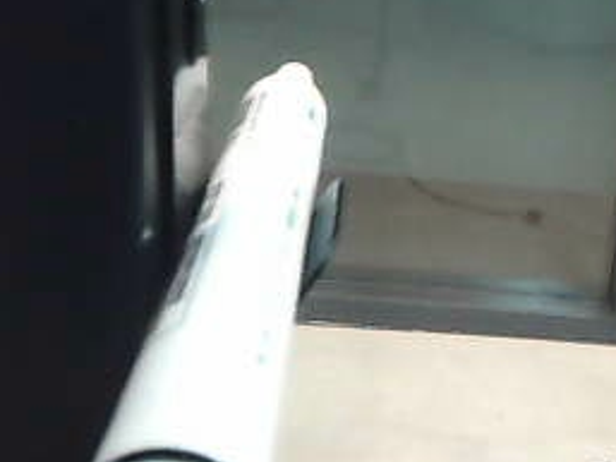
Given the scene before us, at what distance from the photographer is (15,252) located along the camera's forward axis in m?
0.130

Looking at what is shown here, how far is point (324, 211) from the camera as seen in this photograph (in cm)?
15.0

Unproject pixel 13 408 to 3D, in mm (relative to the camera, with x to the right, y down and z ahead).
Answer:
(-35, 21, 138)

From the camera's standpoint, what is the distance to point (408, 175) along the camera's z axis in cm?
186.8

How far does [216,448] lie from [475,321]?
5.992ft

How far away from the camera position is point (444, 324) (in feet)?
6.221

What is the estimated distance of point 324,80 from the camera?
1.807 metres

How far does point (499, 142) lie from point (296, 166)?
5.582ft

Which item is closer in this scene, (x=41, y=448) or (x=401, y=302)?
(x=41, y=448)

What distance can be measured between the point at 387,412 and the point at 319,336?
0.248 m

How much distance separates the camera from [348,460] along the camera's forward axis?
156.2 centimetres

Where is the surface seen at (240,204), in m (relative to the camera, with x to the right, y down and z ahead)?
(-0.008, -0.003, 0.141)

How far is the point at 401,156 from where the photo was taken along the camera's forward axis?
1854 mm

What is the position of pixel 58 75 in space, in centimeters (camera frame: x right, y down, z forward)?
(-2.6, -1.6, 12.1)

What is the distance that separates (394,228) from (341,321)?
0.188m

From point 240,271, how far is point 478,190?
176.6cm

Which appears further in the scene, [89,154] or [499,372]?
[499,372]

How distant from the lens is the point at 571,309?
1.894 metres

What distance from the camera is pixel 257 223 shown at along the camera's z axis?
13.7cm

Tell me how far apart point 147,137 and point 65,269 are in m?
0.018
